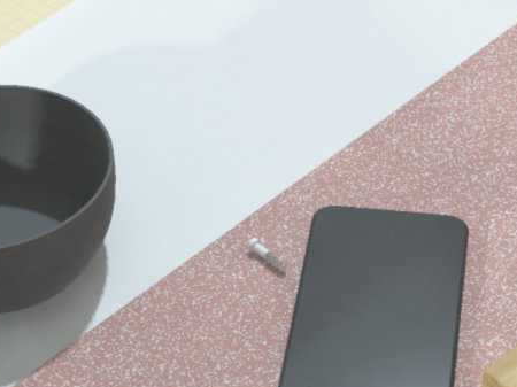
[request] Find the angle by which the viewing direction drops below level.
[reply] 41°
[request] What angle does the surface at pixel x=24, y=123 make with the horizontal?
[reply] 82°
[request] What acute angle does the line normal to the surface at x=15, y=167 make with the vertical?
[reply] 61°
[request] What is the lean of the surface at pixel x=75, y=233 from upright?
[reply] 2°
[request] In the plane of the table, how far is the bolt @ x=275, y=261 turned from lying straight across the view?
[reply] 48°
